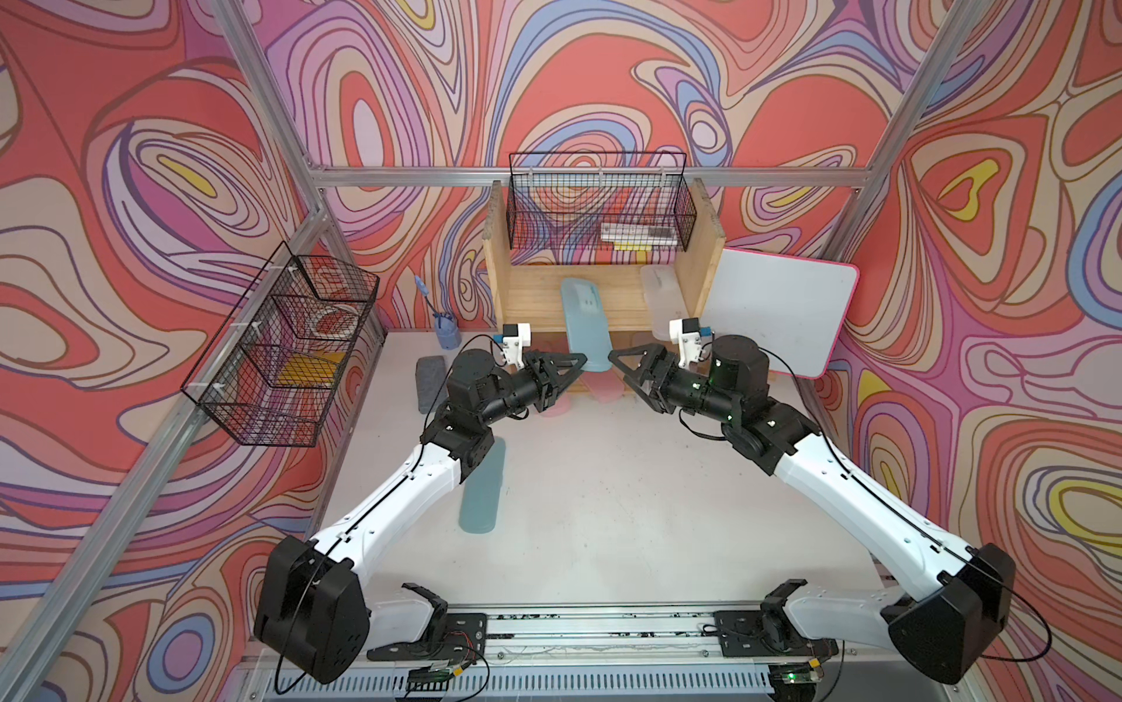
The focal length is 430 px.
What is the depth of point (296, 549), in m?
0.423
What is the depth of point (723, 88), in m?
0.816
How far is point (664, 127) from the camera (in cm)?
87.1
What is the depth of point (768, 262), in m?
1.010
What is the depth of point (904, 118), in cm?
81.9
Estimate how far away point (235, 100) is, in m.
0.733
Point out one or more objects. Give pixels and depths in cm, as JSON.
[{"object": "black wire basket on frame", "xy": [269, 378], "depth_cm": 75.1}, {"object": "silver box in basket", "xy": [624, 235], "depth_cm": 83.3}, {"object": "blue pen cup", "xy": [448, 326], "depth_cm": 112.7}, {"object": "black wire basket on shelf", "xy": [601, 200], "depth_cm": 98.2}, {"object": "yellow item in side basket", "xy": [318, 368], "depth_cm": 72.6}]
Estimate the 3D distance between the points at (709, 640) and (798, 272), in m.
0.783
